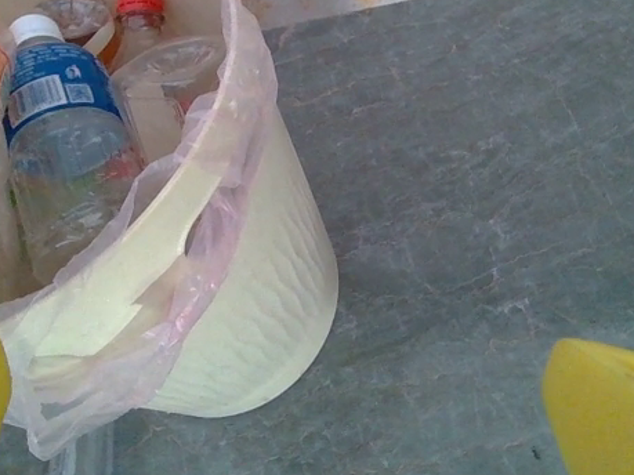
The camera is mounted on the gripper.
Turning the camera which way, left or right, would succeed in moving the blue-labelled bottle seen at (62,137) toward the centre of the frame?
(1) left
(2) right
1
Between saying the blue-labelled bottle seen at (62,137) is on the photo's right and saying it is on the photo's left, which is the mistake, the second or the first?
(1) the second
(2) the first
2
